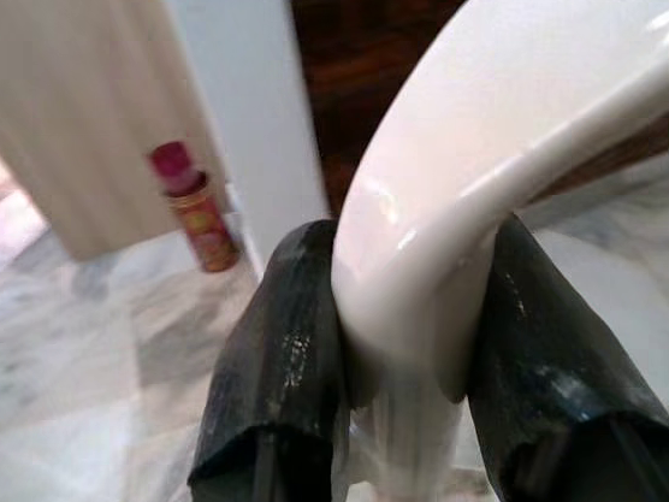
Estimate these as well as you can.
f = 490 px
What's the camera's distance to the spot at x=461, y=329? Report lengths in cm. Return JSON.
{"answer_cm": 6.3}
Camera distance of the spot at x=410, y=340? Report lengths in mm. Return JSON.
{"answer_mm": 62}
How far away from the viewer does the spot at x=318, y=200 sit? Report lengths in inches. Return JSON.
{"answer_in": 34.4}
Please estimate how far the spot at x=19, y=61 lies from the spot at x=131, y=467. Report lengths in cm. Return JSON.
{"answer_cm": 78.3}
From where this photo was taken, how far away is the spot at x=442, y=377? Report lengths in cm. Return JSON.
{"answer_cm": 6.9}
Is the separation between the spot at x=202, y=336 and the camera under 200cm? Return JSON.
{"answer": true}
